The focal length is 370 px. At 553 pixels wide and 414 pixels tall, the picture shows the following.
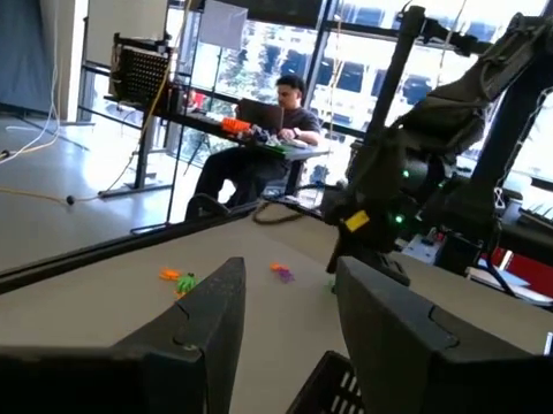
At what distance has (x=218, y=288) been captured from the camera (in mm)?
82

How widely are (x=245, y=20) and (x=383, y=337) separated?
3.419 meters

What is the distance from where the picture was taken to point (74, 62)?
3807mm

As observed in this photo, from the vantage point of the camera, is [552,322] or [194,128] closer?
[552,322]

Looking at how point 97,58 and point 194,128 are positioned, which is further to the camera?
point 97,58

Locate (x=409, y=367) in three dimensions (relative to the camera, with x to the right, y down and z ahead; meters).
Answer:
(0.022, 0.027, 0.064)

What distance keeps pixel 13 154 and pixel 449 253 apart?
3541mm

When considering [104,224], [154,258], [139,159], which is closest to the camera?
[154,258]

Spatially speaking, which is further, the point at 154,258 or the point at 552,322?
the point at 552,322

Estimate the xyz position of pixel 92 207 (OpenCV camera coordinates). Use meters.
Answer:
(-1.298, 0.004, 2.523)

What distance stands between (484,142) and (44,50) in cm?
459.7

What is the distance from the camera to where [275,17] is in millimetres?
3484

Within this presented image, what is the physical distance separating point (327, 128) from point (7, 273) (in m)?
3.388

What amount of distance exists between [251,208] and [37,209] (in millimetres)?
2123

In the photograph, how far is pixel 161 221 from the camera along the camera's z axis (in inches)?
102.02

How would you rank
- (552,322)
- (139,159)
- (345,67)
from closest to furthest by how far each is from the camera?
(552,322), (139,159), (345,67)

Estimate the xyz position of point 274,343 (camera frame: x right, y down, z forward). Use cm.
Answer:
(-0.3, 15.0, 41.0)

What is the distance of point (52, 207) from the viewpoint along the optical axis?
2.369m

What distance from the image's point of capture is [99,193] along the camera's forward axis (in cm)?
274.1

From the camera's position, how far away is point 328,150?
8.691 ft

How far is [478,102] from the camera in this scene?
0.448 metres

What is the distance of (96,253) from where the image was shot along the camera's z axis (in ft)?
1.521

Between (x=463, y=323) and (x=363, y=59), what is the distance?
363.9cm
